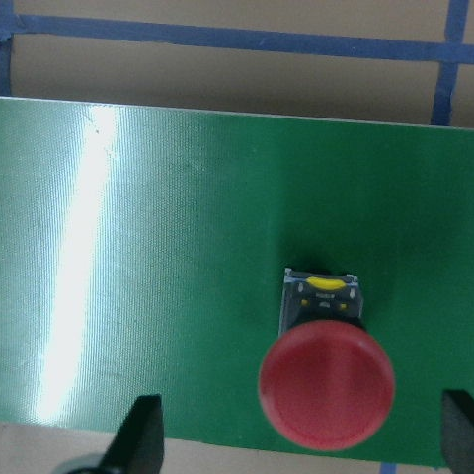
How far do I need to slide sideways to line up with the red button at (327, 375)? The lateral offset of the red button at (327, 375) from the gripper fingertips is 0.9 centimeters right.
Do I correct left or right to get aligned with the yellow-capped button at (323, 283)? The yellow-capped button at (323, 283) lies to the gripper's right.
If I want the jaws centered on the red button at (327, 375) vertically in the wrist view, how far up or down do I go? In the end effector frame, the vertical misalignment between the approach axis and the red button at (327, 375) is 1.1 centimeters up.
If the gripper moves 5 centimeters in the direction it points, is it still short of the yellow-capped button at (323, 283), or not? Return a boolean. false
